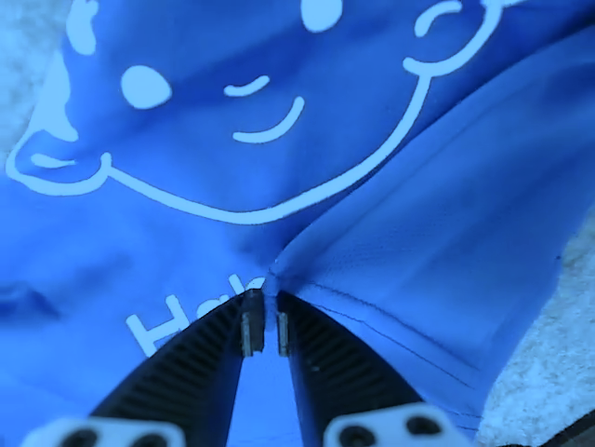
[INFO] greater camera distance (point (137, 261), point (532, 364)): Point (532, 364).
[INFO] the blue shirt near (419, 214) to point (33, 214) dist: 4.1 inches.
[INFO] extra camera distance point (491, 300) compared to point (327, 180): 0.8 inches.
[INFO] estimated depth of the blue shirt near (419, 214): 4.7 inches.
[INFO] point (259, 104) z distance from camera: 4.1 inches.
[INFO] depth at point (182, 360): 3.7 inches.
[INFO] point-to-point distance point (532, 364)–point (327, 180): 5.3 inches.
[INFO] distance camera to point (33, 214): 4.5 inches.
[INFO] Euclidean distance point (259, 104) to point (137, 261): 2.3 inches.
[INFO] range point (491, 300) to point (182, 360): 3.8 inches.
